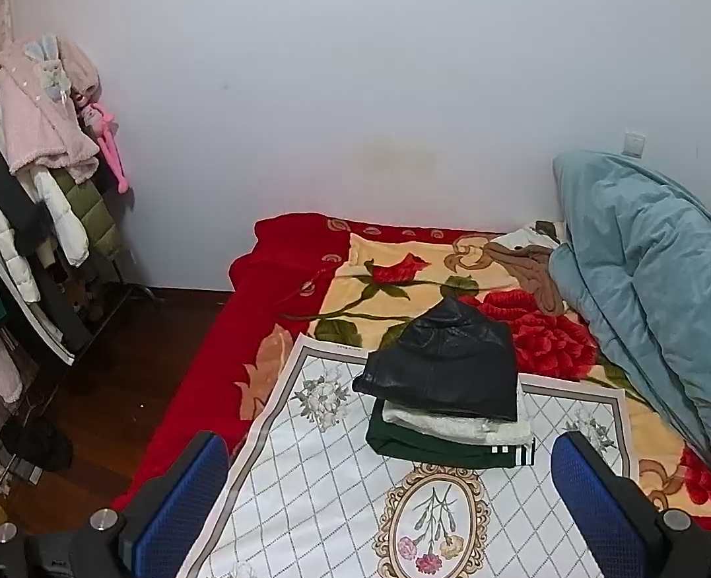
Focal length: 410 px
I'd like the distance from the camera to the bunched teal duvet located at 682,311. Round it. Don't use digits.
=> Sixty-eight centimetres
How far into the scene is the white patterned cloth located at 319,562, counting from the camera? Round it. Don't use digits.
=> Fifty-eight centimetres
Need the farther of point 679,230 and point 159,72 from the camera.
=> Point 159,72
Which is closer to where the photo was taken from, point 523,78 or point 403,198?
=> Point 523,78
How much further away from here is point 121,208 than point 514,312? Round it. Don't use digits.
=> Sixty centimetres
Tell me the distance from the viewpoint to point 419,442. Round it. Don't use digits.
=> Seventy-three centimetres
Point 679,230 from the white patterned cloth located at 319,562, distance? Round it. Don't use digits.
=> One hundred seven centimetres
